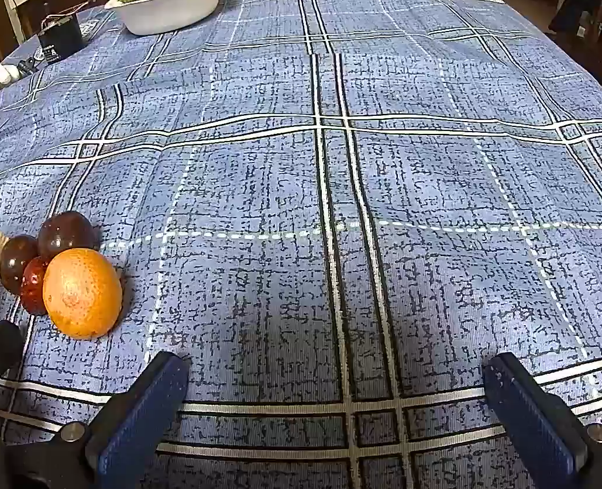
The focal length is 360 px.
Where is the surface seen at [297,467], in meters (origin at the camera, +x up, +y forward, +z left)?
(-0.066, 0.092, 0.002)

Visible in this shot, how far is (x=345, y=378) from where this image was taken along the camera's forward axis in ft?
0.355

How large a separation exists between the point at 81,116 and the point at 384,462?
28.8cm

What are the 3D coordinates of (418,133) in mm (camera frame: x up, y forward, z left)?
(60, 180, -62)

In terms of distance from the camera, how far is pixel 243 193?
16.3 centimetres

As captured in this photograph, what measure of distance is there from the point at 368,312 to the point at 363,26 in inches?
11.10

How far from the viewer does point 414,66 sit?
22.5cm

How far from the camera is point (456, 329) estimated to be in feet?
0.372

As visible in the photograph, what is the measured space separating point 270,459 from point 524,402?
2.93 inches

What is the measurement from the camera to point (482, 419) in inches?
3.67

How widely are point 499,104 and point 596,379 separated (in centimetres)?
17.6

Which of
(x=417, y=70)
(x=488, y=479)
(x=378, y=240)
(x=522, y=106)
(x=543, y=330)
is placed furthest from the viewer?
(x=417, y=70)

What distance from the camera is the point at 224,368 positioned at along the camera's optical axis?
113 mm

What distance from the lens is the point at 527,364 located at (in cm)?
10.0

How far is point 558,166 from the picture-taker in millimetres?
158

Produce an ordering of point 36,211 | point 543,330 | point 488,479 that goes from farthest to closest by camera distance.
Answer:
point 36,211, point 543,330, point 488,479

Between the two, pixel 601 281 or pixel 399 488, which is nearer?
pixel 399 488

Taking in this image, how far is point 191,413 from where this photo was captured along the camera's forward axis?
10.4 centimetres

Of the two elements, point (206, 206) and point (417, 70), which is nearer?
point (206, 206)

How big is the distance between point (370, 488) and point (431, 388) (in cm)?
3.8

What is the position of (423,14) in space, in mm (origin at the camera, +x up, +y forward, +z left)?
(240, 302, -121)

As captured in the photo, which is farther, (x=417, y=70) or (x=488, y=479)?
(x=417, y=70)

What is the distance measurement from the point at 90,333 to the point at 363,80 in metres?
0.208
